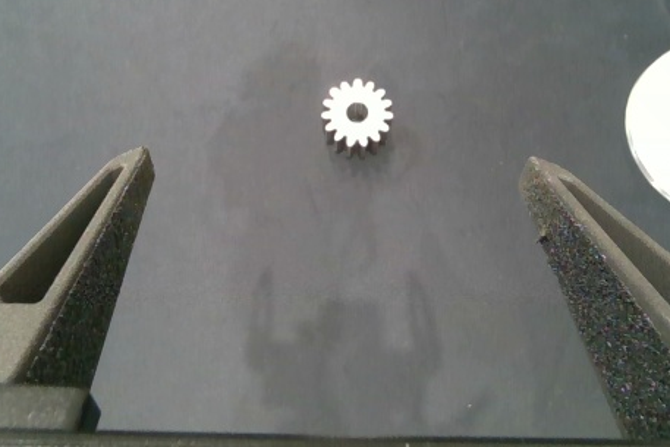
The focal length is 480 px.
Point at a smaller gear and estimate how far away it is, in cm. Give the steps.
Location: (358, 116)
Endpoints: (327, 109), (389, 127)
Apparent size = √((389 - 327)² + (127 - 109)²) = 65 px
Physical size ≈ 4.6 cm
Depth = focal length · physical size / apparent size = 480 · 4.6 / 65 = 34.0 cm
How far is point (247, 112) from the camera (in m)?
0.380
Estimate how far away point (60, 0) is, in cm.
41.4
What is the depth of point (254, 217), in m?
0.363
